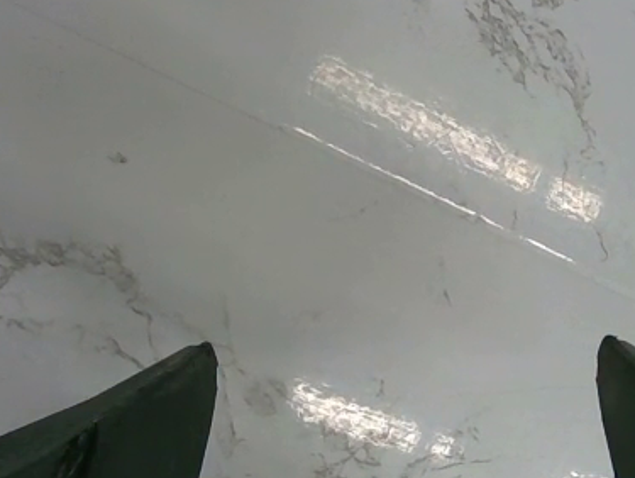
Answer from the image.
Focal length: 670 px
### distance from camera to point (439, 405), in mm? Answer in JSON.
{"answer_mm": 225}

### distance from camera to point (486, 358), in mm? Answer in JSON.
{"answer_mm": 226}

### quick q: point (319, 468) under 100 millimetres from the cam? Answer in JSON.
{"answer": false}

### I need the actual distance from point (503, 205) to point (422, 68), not the on-screen one. Measure in mm. Answer in JSON.
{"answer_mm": 53}

### I'd like the distance from the camera to point (503, 205). Measure in mm. Answer in JSON.
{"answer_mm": 221}

### Is point (437, 56) nearer than 330 millimetres to the camera or not? Answer in JSON.
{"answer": true}

